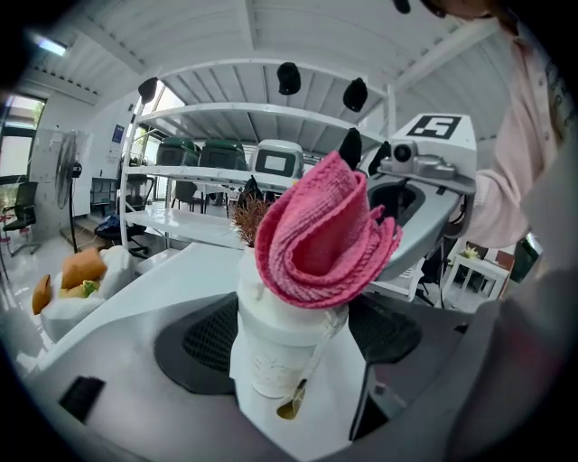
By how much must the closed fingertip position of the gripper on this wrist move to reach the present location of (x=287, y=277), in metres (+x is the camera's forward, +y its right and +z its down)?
(-0.050, -0.010, -0.031)

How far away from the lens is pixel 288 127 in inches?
34.02

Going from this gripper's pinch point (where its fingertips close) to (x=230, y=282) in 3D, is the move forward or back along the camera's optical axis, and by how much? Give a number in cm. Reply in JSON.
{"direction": "forward", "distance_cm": 24.5}

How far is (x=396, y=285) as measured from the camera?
0.866 metres

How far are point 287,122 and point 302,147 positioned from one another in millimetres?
448

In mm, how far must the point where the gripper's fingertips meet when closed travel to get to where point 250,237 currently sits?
340

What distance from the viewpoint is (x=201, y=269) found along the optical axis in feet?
1.251

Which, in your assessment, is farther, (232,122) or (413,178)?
(232,122)

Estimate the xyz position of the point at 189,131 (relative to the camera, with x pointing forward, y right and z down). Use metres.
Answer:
(0.925, -0.965, -0.916)

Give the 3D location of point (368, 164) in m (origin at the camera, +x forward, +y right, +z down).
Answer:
(1.061, 0.673, -0.577)

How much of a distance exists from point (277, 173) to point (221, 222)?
72.7 centimetres

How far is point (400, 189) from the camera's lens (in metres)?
0.119

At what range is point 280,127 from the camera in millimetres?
874

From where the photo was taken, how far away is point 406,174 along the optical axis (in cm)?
11.6

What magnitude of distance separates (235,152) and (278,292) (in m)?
0.979

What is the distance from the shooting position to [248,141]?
46.22 inches

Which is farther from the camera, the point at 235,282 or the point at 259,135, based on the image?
the point at 259,135

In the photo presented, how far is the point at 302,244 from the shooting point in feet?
0.202

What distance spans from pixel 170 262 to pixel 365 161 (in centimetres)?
148.2

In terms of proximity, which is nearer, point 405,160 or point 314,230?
point 314,230

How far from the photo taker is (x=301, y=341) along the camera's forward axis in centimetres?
4.5

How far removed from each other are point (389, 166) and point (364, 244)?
0.129 meters

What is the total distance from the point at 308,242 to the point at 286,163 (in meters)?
0.804

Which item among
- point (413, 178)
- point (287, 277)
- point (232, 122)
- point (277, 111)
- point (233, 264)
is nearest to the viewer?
point (287, 277)

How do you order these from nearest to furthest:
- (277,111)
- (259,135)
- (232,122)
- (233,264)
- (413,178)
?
1. (413,178)
2. (233,264)
3. (277,111)
4. (232,122)
5. (259,135)

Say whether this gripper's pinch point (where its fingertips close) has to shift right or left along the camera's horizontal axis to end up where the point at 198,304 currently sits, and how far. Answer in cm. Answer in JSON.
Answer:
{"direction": "left", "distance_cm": 4.6}

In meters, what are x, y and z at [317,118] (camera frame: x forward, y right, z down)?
(0.658, 0.144, -0.644)
